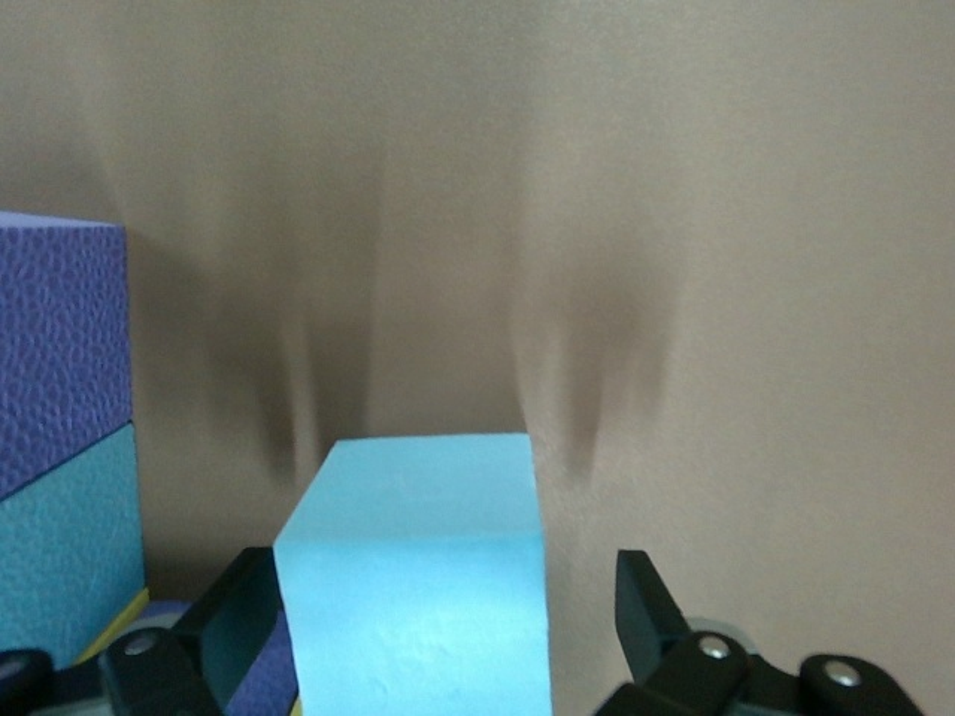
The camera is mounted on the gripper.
The blue block at pixel (409, 551) is located 0.050 meters from the end effector's fingertips.
